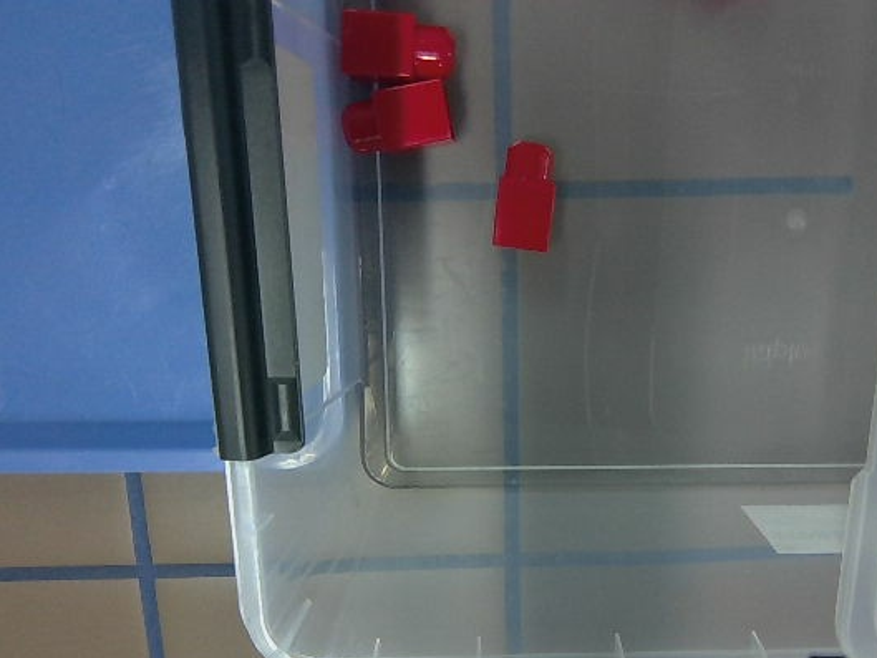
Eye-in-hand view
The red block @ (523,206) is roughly 3 centimetres across.
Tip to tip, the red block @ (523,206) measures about 6 centimetres.
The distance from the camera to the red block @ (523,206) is 42 centimetres.
